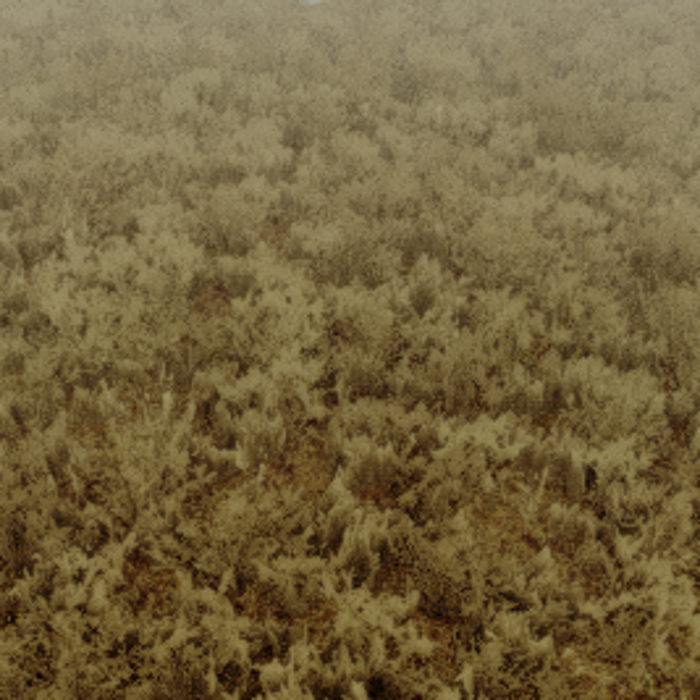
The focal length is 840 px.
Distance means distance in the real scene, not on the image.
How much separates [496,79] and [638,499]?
21.1ft

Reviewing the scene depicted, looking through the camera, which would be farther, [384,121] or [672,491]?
[384,121]

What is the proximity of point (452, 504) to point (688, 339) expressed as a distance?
202 cm

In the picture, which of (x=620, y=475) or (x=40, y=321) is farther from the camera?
(x=40, y=321)

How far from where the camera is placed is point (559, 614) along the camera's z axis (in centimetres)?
407

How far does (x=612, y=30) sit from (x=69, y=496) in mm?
9574

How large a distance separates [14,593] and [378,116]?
261 inches

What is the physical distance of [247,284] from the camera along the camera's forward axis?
6561mm

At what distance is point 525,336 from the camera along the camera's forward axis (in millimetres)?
5416

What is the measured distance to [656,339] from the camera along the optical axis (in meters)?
6.20

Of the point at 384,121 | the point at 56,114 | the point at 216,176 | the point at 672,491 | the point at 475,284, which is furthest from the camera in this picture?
the point at 384,121

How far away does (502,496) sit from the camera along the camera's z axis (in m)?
5.07

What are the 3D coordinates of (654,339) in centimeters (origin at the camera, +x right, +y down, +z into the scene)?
(223, -8, 624)

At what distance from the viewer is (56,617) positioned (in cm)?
335

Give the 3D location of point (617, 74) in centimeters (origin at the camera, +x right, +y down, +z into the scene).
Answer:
(318, -329, 1011)

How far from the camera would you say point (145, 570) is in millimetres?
4413

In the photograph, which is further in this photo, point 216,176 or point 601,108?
point 601,108

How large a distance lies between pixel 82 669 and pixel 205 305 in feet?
11.2

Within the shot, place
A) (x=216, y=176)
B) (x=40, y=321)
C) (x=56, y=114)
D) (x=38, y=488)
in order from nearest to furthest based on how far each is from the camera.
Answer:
(x=38, y=488) → (x=40, y=321) → (x=216, y=176) → (x=56, y=114)

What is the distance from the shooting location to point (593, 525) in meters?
4.62

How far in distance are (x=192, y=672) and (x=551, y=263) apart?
4202mm

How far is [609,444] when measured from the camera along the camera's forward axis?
4946mm

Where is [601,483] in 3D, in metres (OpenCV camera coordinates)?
(1.47, 0.78, 4.95)
